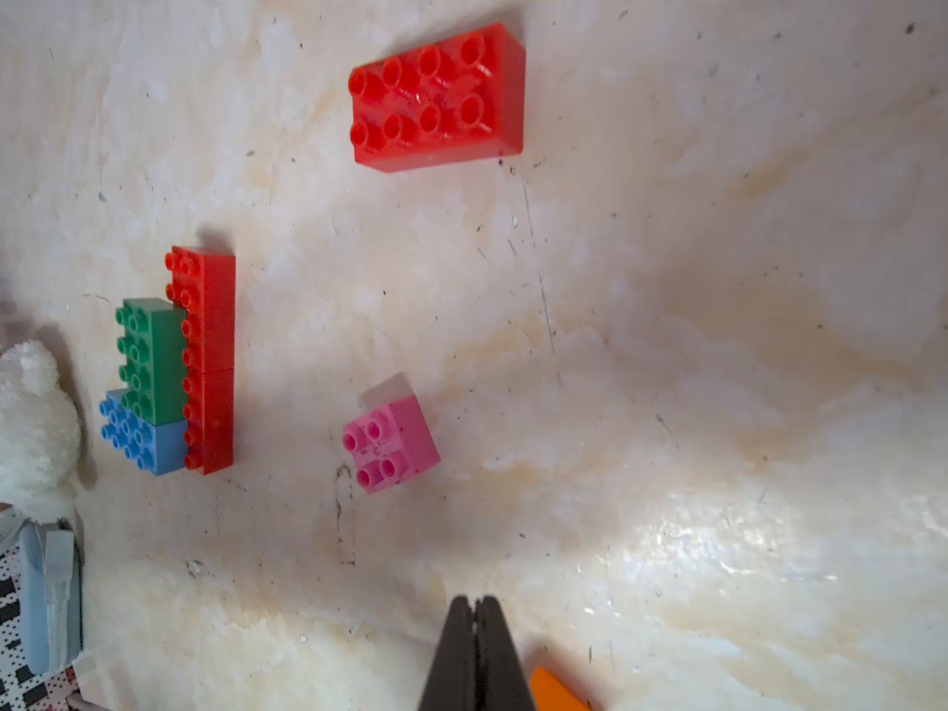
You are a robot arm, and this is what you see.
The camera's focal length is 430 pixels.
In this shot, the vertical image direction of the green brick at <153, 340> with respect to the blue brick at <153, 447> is up.
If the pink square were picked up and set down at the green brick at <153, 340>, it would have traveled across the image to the left.
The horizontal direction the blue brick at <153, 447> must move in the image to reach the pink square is right.
